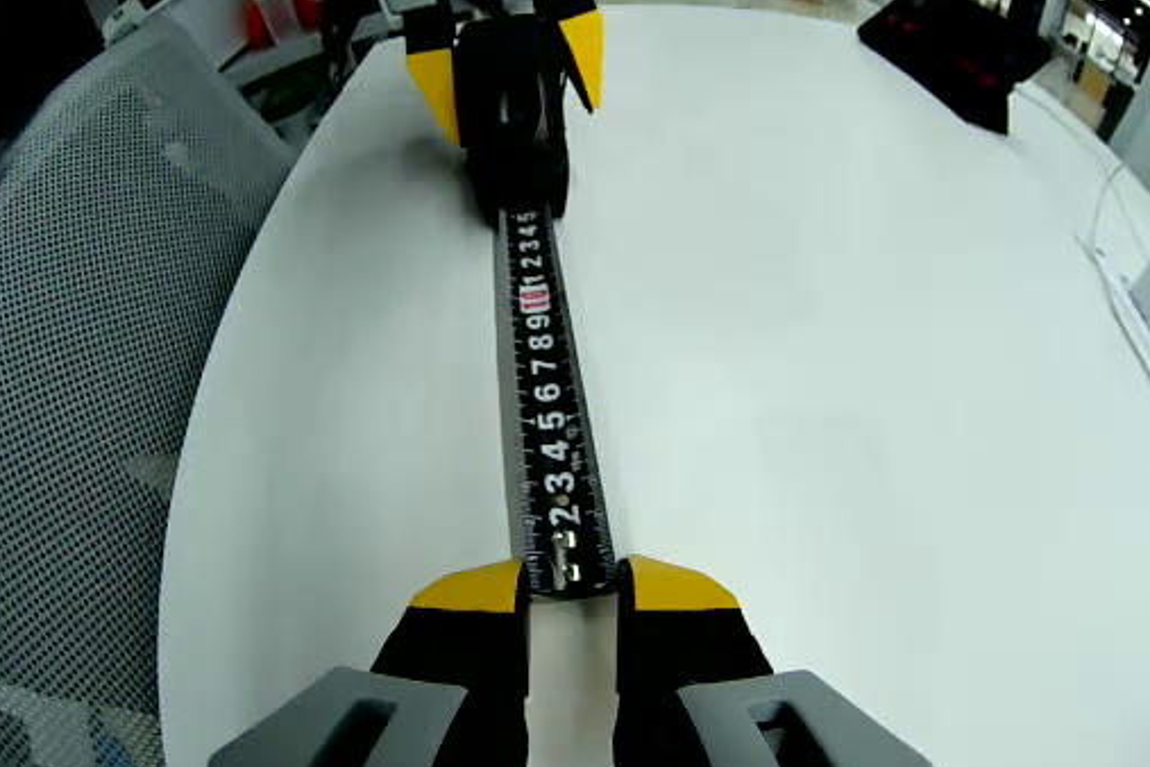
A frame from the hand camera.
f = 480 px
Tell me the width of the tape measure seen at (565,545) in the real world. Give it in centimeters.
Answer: 2.5 cm.
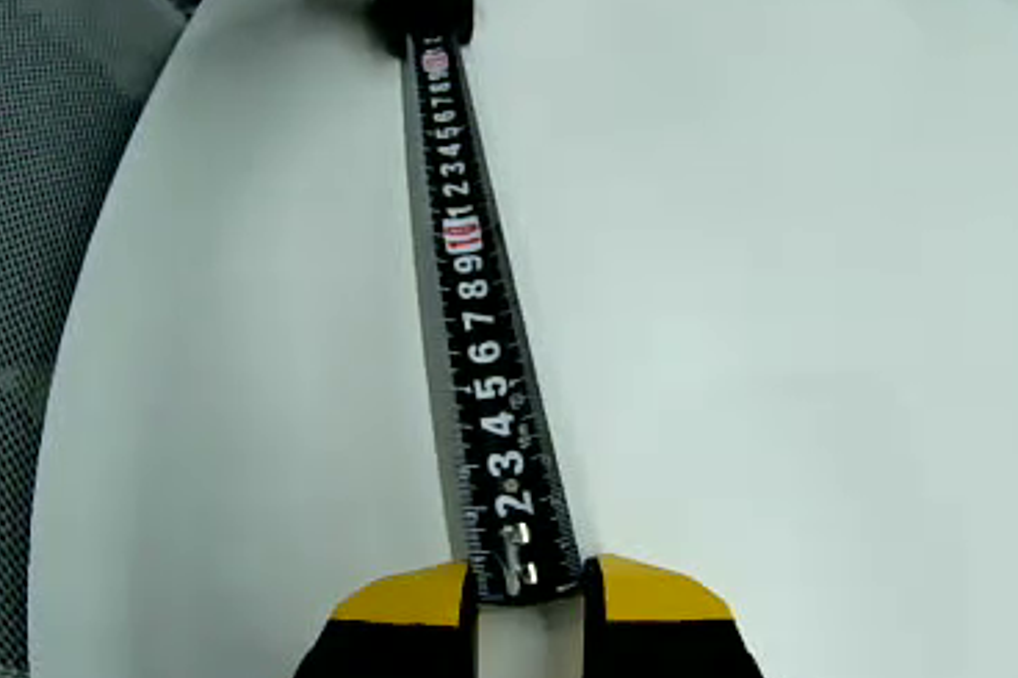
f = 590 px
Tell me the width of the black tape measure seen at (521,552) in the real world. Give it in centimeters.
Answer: 2.6 cm.
